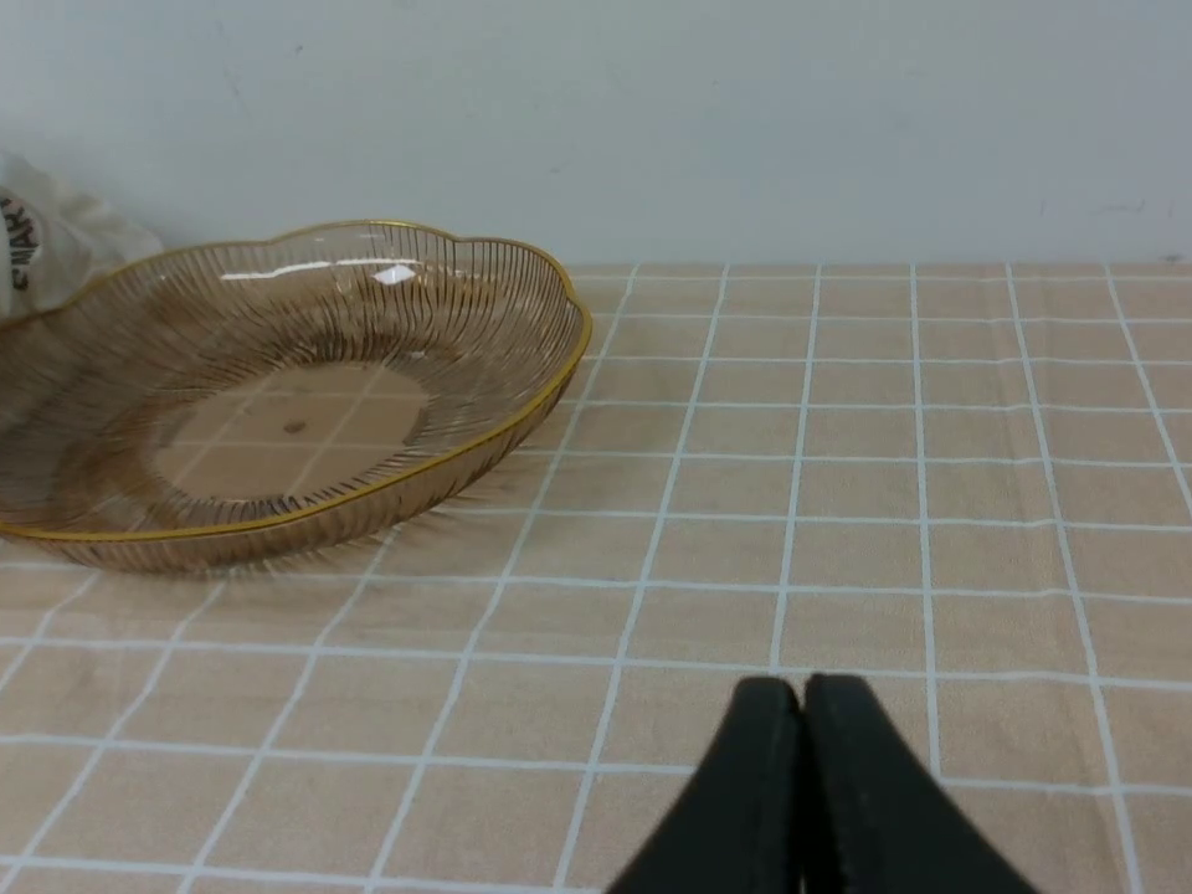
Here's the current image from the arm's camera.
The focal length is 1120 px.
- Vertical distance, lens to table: 0.241 meters
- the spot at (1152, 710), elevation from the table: 0.000 meters
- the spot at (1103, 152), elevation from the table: 0.059 meters
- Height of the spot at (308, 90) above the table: 0.092 meters
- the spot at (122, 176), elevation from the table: 0.047 meters
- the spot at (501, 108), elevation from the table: 0.082 meters
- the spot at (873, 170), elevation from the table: 0.050 meters
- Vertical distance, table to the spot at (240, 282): 0.032 meters
